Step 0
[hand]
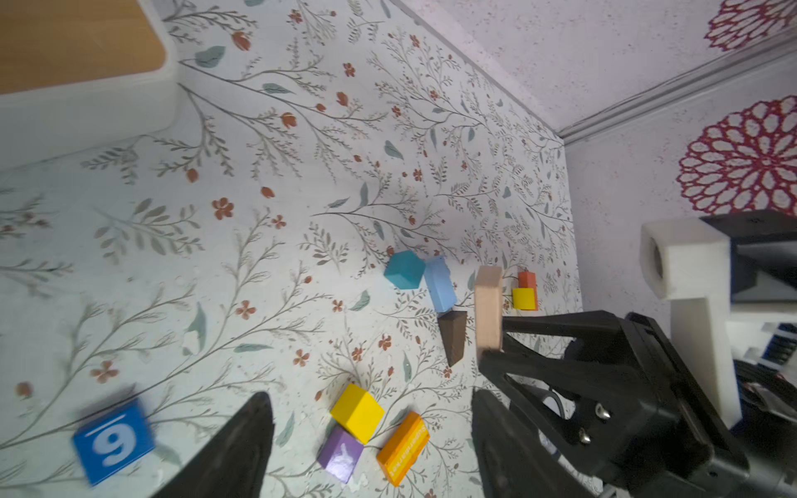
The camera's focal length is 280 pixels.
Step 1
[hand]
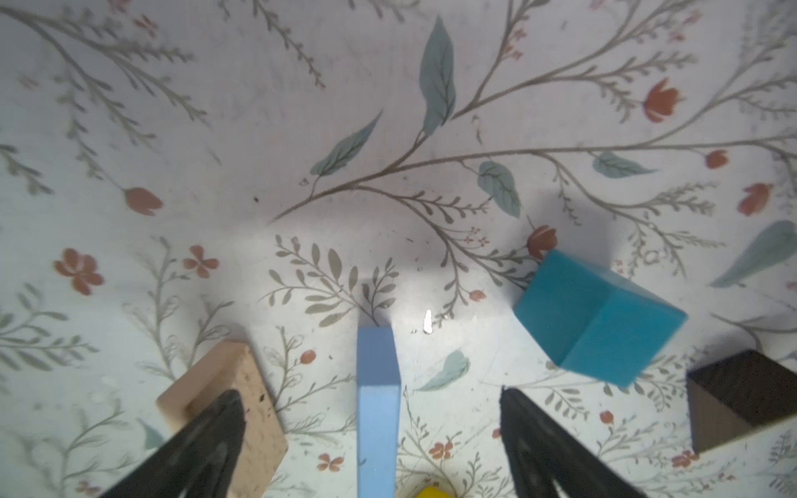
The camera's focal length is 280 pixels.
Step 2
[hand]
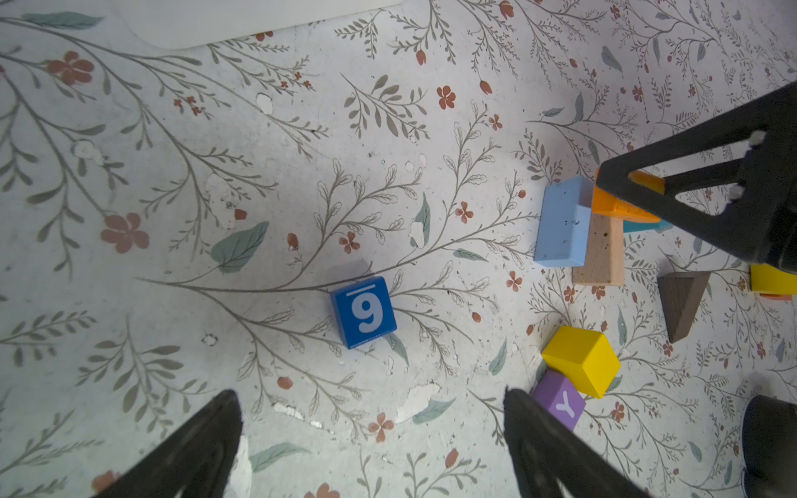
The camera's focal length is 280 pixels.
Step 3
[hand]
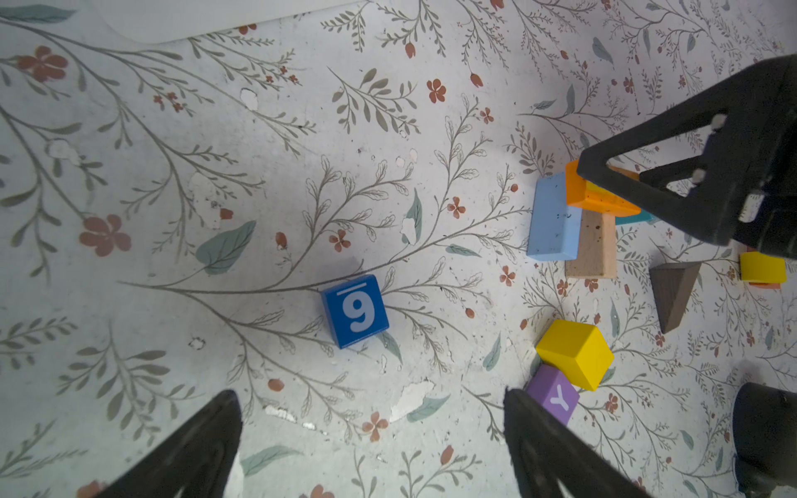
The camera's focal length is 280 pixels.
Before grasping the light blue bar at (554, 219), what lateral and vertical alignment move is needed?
0.133m right, 0.013m up
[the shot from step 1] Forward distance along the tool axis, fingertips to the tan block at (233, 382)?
0.011m
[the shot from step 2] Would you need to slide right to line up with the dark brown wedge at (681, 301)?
yes
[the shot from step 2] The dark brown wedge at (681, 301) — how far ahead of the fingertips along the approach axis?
0.141m
